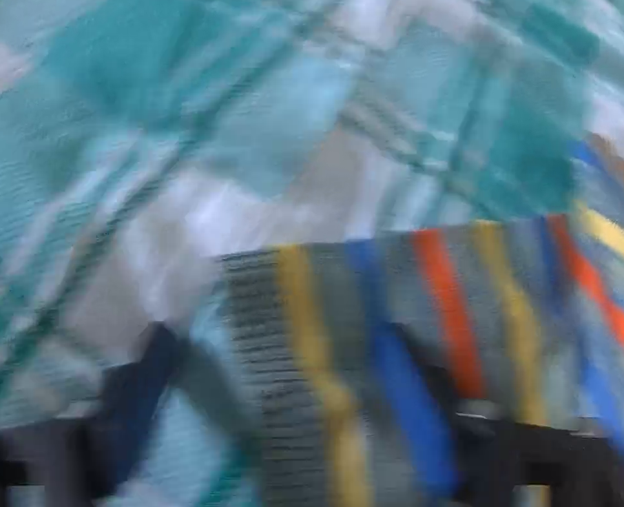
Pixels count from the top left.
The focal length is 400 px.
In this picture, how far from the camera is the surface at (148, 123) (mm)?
~131 mm.

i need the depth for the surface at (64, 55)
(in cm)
~13.5 cm.

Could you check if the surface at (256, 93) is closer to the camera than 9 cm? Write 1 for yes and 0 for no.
0

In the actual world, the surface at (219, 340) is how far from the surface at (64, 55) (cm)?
~14.0 cm.

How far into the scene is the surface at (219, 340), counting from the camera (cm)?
~11.3 cm.

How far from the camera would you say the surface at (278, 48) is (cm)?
~15.5 cm.

